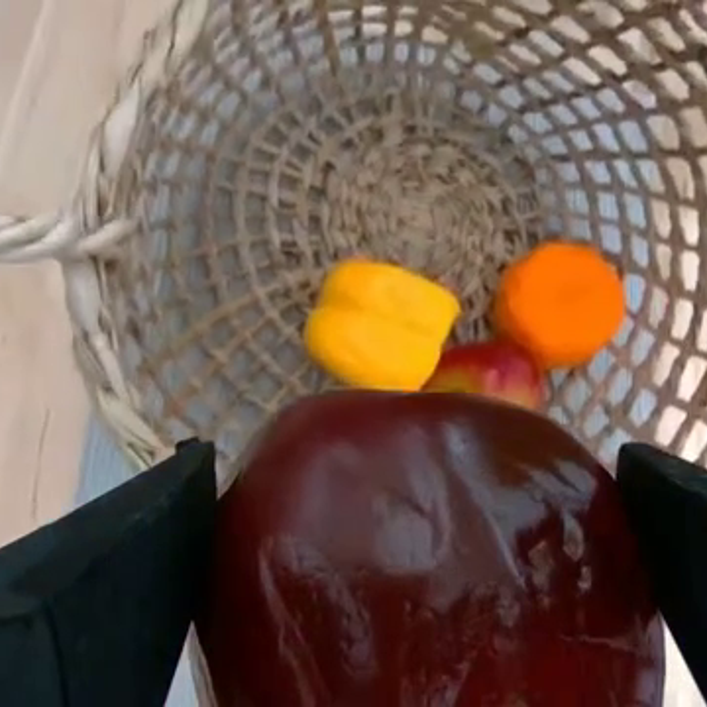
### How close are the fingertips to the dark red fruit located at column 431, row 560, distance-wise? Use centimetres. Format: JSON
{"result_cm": 3}

